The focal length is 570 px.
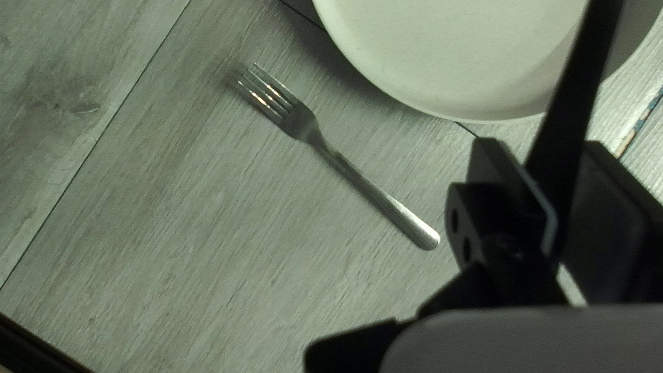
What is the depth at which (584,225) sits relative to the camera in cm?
14.4

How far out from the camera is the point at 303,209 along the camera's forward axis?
0.40m

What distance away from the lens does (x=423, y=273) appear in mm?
412

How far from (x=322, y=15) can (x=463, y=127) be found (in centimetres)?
12.5

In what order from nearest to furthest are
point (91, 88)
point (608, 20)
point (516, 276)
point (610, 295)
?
point (516, 276) < point (610, 295) < point (608, 20) < point (91, 88)

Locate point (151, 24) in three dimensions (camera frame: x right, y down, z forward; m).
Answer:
(-0.123, -0.111, 0.386)

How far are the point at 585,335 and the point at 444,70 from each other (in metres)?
0.34

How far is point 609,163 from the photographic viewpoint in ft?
0.46

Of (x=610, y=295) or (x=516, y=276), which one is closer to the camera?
(x=516, y=276)

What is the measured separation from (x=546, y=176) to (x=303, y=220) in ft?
0.87

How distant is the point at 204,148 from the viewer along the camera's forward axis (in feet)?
1.29

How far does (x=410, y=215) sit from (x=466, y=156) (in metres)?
0.06

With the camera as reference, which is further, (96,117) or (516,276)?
(96,117)

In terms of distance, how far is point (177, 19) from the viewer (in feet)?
1.27

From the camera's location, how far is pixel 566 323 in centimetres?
8.0

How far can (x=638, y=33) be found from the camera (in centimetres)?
38.7

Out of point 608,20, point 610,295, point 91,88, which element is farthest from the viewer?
point 91,88

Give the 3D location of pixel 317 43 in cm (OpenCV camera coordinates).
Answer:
(-1.0, -9.8, 39.4)

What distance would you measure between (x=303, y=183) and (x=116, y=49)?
15.8 centimetres

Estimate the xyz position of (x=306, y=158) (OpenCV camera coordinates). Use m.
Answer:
(-0.017, -0.020, 0.400)

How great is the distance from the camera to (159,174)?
0.39 metres

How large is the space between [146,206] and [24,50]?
0.441 ft

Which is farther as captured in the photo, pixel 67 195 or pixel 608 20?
pixel 67 195
